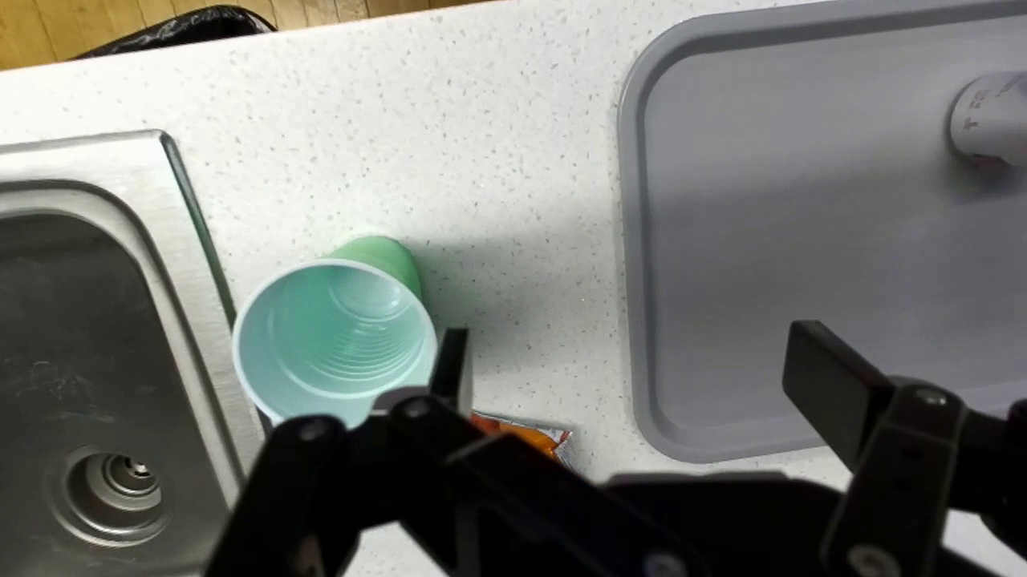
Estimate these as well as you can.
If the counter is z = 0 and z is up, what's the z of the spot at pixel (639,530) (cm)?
31.3cm.
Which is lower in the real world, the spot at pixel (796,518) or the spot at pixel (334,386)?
The spot at pixel (334,386).
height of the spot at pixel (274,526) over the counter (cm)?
30.1cm.
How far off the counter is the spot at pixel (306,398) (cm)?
9.6cm.
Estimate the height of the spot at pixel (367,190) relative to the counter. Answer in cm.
0.0cm.
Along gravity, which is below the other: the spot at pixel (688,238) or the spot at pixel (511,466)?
The spot at pixel (688,238).
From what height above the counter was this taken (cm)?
37.1cm.
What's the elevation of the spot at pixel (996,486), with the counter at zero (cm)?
28.8cm.
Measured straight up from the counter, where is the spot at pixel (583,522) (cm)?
31.0cm.
